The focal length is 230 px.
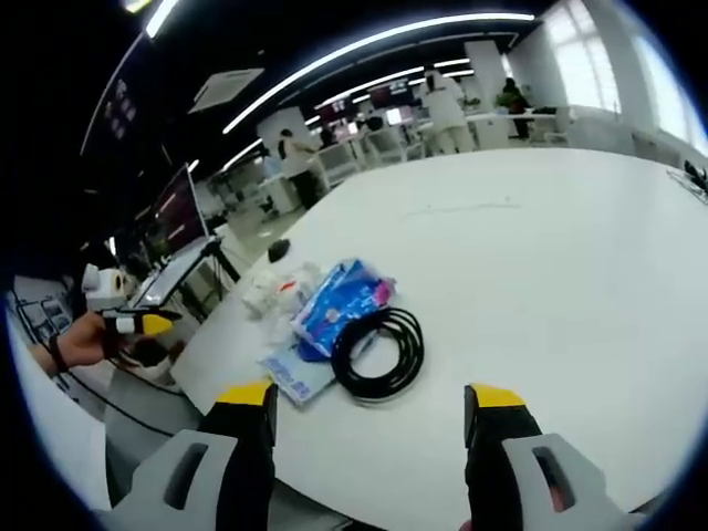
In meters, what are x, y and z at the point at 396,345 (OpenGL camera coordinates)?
(0.038, -0.085, -0.276)

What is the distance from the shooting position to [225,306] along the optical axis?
0.533m

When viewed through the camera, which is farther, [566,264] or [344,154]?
[344,154]

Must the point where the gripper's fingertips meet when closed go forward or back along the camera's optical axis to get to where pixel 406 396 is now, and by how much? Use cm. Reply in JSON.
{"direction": "forward", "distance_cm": 9.2}

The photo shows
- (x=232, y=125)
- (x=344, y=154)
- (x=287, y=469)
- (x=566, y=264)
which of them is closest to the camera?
(x=287, y=469)

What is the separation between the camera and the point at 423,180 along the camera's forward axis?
73.7 cm

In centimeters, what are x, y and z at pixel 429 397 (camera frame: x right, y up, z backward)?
(6.6, -12.4, -21.0)

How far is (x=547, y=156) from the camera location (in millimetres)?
605

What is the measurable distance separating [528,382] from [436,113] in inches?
113.96

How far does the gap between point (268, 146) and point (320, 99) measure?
5.334ft

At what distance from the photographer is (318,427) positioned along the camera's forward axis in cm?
21.9

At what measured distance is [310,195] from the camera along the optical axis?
133.87 inches

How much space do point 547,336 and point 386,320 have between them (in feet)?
0.654

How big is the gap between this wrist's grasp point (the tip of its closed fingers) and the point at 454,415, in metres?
0.122

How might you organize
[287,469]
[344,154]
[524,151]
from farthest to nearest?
[344,154] > [524,151] > [287,469]

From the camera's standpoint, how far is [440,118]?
2.171 metres

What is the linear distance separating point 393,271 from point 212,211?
549.9cm

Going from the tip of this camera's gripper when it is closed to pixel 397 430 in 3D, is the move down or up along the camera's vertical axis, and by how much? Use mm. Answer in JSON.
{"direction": "down", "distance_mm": 97}

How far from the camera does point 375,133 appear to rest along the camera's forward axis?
2471mm

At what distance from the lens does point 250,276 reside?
61.7 centimetres

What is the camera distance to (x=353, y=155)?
2.814m

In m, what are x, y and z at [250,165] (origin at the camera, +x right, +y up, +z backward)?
(-2.612, 2.528, -4.426)

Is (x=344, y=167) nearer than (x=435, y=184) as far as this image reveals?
No

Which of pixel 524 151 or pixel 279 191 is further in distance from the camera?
pixel 279 191

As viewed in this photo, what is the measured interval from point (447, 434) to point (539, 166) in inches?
31.95

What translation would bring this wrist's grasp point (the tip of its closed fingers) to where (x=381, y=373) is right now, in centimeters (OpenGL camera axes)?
(0.7, -5.6, -12.5)

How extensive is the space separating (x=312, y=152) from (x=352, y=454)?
357.6cm
